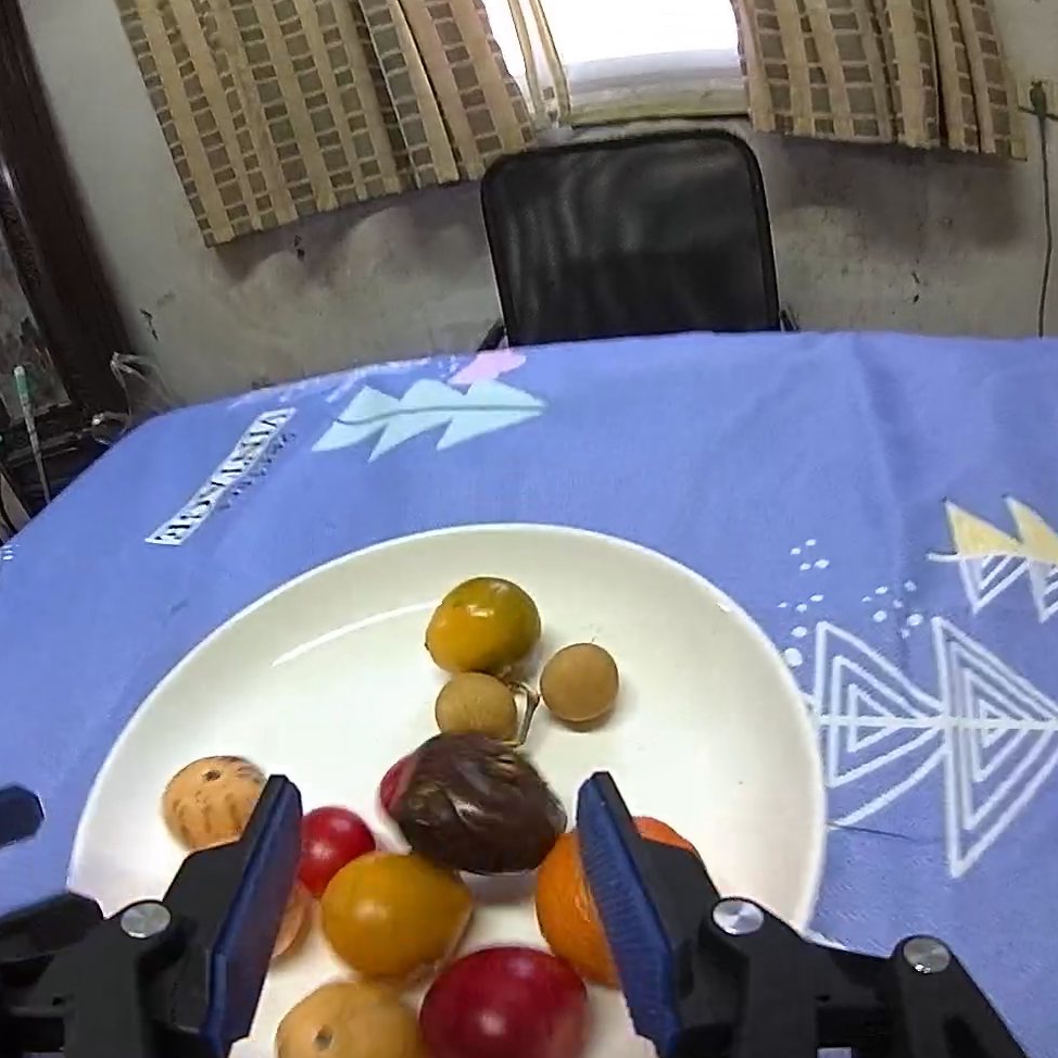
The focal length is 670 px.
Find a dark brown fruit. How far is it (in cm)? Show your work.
Location: (479, 804)
Edges: (414, 852), (533, 766)
Size in the image = √((533 - 414)² + (852 - 766)²) = 147 px
Actual size ≈ 4.0 cm
Depth = focal length × actual size / size in the image = 670 × 4.0 / 147 = 18.2 cm
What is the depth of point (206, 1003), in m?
0.064
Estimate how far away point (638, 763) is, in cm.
21.4
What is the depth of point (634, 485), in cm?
33.1
